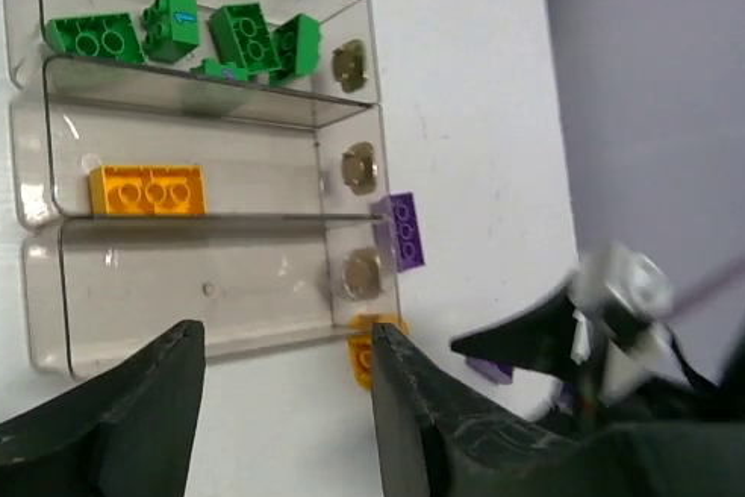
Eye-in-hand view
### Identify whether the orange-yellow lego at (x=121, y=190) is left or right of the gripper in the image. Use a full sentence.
To center on the orange-yellow lego at (x=121, y=190), the arm must translate left.

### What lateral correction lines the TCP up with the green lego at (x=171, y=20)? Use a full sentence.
The left/right gap between the gripper fingers and the green lego at (x=171, y=20) measures 7.7 cm to the left.

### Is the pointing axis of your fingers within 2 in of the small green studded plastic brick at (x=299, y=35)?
No

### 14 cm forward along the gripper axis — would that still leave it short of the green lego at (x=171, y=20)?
Yes

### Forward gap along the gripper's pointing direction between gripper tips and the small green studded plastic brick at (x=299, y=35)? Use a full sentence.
Counting only the direction the gripper points, the small green studded plastic brick at (x=299, y=35) is ahead of the jaw tips by 31.0 cm.

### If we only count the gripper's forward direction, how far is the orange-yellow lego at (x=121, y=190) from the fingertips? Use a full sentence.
Moving straight along its axis, the tool tip reaches the level of the orange-yellow lego at (x=121, y=190) after 16.8 cm.

